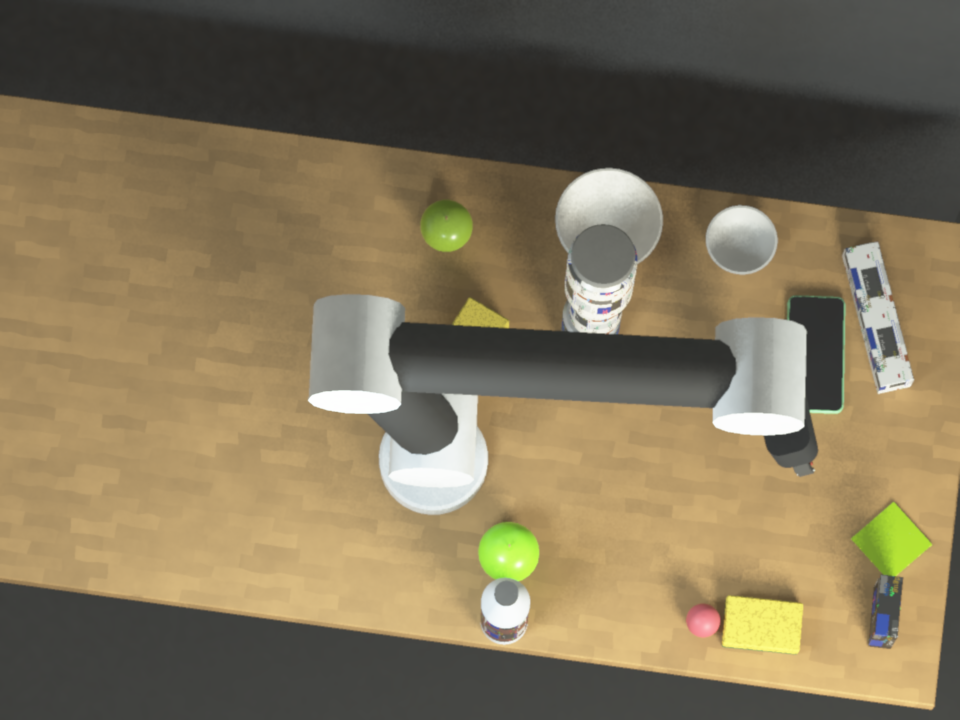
Question: I'd like the distance from the camera to the tile at (891, 541). Use a full sentence.
Answer: From the viewpoint of this photo, the tile at (891, 541) is 5.2 m away.

Question: At what distance from the camera does the bowl at (610, 207) appear? Use a full sentence.
Answer: Along the camera's viewing axis, the bowl at (610, 207) is 5.3 m out.

Question: farther from camera: pixel (159, 620) or the box at (877, 317)? Use a full sentence.
Answer: Of the two, pixel (159, 620) and the box at (877, 317), the farther is pixel (159, 620).

Question: Less than 11 m between the lens and pixel (382, 357)? Reply YES or NO.
Answer: YES

Question: Quick check: how far is the tile at (891, 541) from the bowl at (610, 207)? Reply in plain English.
Answer: Straight-line distance, the tile at (891, 541) to the bowl at (610, 207): 0.6 m.

Question: In this picture, how far from the camera is pixel (567, 511)? Use a full sentence.
Answer: In this image, the depth of pixel (567, 511) is roughly 5.2 m.

Question: Depth reading at pixel (729, 637)? Use a full sentence.
Answer: The depth of pixel (729, 637) is 5.1 m.

Question: In this picture, how far from the camera is pixel (482, 477)? Use a full sentence.
Answer: Pixel (482, 477) is at a depth of 5.1 m.

